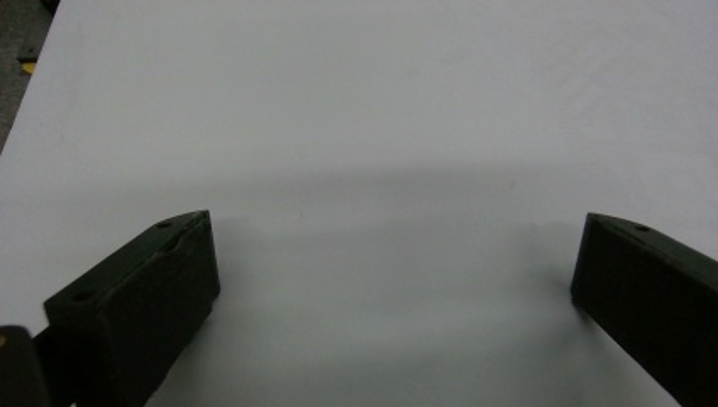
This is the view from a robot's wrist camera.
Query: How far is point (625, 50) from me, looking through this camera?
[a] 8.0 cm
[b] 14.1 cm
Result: [b]
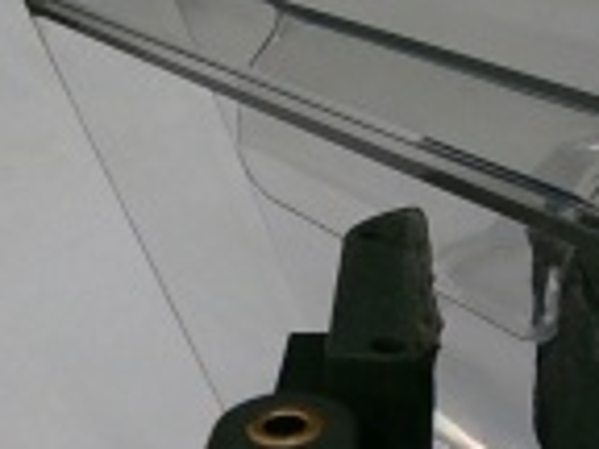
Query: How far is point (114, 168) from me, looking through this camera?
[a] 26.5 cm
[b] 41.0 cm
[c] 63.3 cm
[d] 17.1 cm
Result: [d]
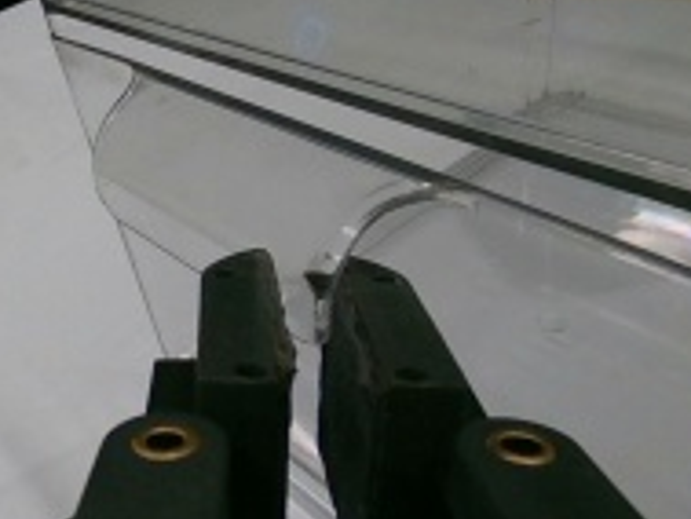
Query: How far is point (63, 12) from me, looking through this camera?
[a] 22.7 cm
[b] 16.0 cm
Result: [b]
